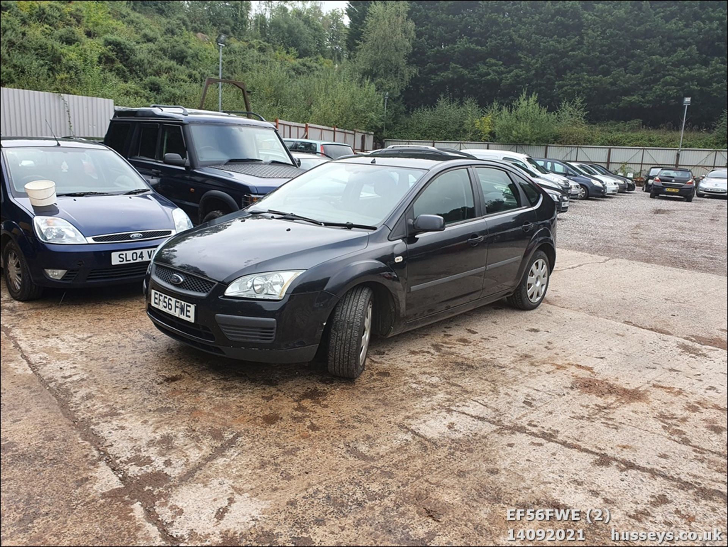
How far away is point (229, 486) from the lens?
2533 millimetres

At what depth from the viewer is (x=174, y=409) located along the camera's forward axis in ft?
10.5

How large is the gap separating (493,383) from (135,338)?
8.85ft

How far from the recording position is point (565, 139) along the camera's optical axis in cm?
4403

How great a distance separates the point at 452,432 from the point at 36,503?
6.72 feet

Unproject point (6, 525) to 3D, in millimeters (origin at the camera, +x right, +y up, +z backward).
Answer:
(-1339, -944, -2082)

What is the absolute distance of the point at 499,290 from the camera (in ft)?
17.0

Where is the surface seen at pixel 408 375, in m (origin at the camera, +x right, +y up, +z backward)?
(0.32, -0.72, -3.92)

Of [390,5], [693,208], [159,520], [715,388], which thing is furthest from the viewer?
[390,5]

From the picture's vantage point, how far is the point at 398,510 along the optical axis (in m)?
2.44

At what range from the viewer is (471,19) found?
5491 cm

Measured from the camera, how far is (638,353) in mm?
4676

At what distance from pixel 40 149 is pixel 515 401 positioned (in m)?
5.10

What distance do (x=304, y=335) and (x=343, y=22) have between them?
77.3m

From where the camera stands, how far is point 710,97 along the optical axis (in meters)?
22.9

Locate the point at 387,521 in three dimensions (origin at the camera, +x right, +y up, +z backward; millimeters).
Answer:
(101, -1051, -2361)

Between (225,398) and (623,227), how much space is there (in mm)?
12421

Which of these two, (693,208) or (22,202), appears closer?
(22,202)

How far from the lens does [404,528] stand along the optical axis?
7.62ft

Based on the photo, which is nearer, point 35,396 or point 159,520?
point 159,520

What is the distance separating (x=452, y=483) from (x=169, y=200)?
16.1 ft

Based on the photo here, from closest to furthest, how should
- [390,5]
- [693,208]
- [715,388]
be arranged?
1. [715,388]
2. [693,208]
3. [390,5]

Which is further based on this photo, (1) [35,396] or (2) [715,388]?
(2) [715,388]
